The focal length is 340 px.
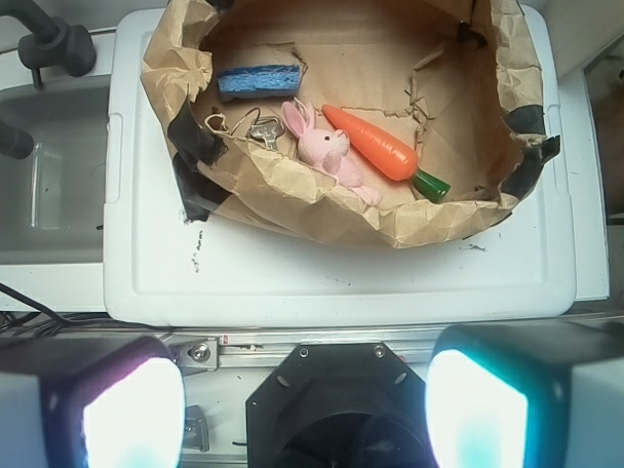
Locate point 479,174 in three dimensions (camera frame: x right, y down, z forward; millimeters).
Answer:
(147, -52, 297)

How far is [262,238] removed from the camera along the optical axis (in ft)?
1.015

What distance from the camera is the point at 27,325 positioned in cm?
32.2

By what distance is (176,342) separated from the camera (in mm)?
304

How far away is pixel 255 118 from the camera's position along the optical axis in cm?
30.5

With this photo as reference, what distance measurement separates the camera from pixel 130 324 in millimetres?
313

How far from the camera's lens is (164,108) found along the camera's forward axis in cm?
19.8

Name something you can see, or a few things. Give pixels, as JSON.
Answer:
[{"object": "grey tub", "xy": [39, 180]}, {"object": "blue sponge", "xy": [257, 81]}, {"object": "white lid", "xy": [342, 273]}]

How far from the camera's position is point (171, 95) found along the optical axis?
0.196 meters

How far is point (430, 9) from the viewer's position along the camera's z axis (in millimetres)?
297

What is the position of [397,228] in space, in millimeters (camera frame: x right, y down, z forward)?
(52, -3, 207)
